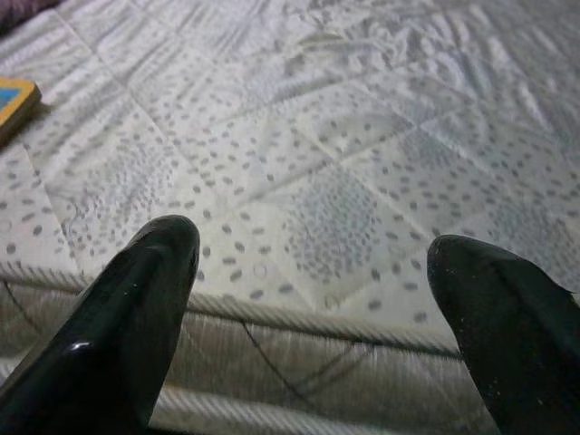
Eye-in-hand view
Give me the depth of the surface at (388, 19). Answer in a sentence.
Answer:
The distance from the camera to the surface at (388, 19) comes out to 0.511 m.
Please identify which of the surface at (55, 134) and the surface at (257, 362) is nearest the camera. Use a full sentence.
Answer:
Depth-wise, of the surface at (55, 134) and the surface at (257, 362), the nearer is the surface at (257, 362).
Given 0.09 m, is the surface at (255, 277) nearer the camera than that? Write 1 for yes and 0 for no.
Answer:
0
